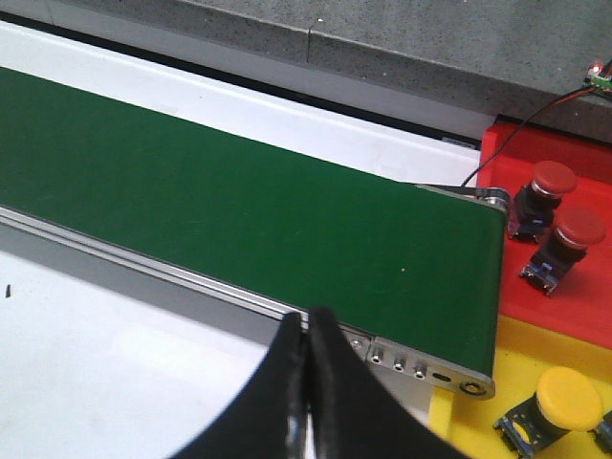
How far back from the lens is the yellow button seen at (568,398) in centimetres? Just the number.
28.2
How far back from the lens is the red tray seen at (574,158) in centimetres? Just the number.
51.4
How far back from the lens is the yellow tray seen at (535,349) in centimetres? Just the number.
37.6
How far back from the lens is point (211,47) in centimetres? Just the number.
58.5
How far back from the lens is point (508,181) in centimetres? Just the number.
51.5
